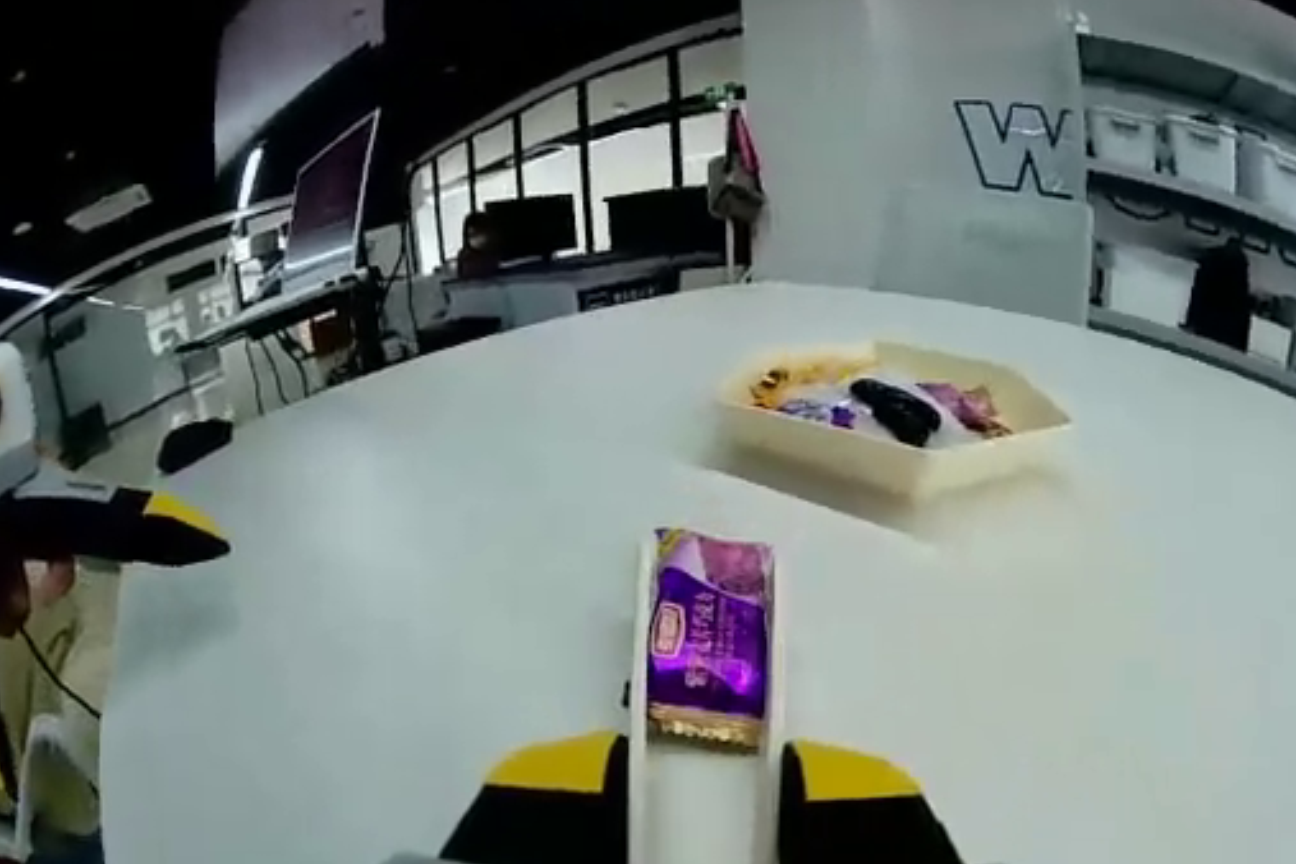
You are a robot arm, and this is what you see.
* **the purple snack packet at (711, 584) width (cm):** 3.1
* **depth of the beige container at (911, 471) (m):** 0.209
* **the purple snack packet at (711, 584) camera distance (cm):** 15.0
